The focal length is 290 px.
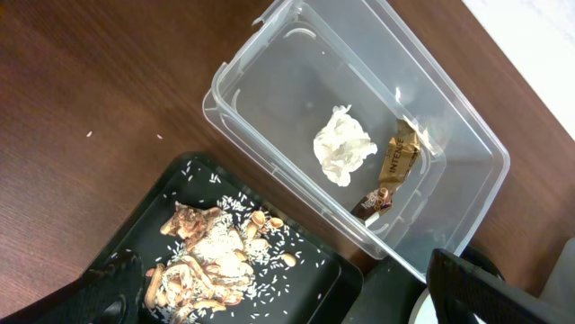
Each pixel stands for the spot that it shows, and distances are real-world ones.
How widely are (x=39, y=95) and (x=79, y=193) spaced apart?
10.2 centimetres

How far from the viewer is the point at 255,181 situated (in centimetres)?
35.3

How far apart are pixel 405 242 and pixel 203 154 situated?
293mm

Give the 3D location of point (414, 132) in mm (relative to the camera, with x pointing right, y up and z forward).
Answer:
(165, 39, 380)

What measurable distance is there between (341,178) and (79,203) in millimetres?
281

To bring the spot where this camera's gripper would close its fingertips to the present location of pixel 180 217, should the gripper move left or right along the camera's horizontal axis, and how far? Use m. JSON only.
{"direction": "left", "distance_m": 0.117}

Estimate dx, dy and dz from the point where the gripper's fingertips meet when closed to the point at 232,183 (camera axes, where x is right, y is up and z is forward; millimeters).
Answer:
(-64, 10, 247)

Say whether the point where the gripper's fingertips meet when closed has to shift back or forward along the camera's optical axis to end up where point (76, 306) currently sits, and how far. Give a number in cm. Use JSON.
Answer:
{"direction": "back", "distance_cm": 2.9}

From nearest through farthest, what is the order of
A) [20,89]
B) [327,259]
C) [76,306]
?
[76,306] → [20,89] → [327,259]

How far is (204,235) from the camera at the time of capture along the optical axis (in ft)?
1.079

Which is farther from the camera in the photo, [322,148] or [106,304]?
[322,148]

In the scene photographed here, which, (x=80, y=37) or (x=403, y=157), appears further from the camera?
(x=403, y=157)

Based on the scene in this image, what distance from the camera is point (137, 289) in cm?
9.2

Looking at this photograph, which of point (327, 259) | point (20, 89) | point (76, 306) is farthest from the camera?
point (327, 259)

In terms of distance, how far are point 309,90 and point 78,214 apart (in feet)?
0.955

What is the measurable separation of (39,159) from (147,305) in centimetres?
18.6

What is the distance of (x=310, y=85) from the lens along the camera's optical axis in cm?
37.1

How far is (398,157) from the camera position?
0.390m

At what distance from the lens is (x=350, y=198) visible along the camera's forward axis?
1.291 feet

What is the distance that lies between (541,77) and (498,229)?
262mm

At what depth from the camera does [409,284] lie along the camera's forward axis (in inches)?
17.02

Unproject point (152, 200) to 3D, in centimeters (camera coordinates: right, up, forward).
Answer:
(-14.7, -4.1, 31.4)

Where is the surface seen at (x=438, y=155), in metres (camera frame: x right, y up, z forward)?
(0.226, 0.011, 0.436)

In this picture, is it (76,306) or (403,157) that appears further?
(403,157)

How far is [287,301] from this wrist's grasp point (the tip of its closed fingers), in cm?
30.9

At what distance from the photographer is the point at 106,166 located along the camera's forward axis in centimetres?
30.2

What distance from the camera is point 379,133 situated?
1.332 feet
